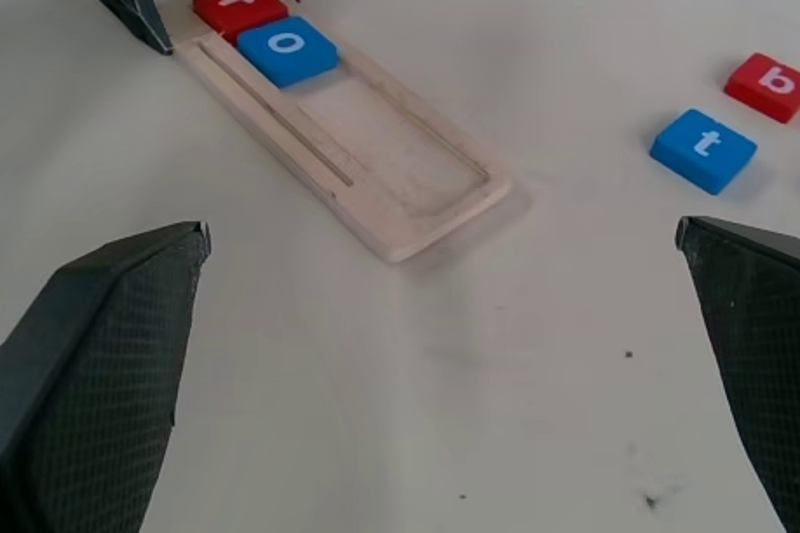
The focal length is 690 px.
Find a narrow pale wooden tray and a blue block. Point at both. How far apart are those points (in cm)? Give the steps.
Narrow pale wooden tray: at (394, 169), depth ≈ 25.9 cm
Blue block: at (699, 148), depth ≈ 26.1 cm
Difference across the image ≈ 11.6 cm
Depth difference = 26.1 - 25.9 = 0.2 cm
Total distance = √(difference across the image² + depth difference²) = √(11.6² + 0.2²) = 11.6 cm
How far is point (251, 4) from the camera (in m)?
0.314
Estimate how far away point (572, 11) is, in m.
0.340
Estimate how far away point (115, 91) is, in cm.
27.7
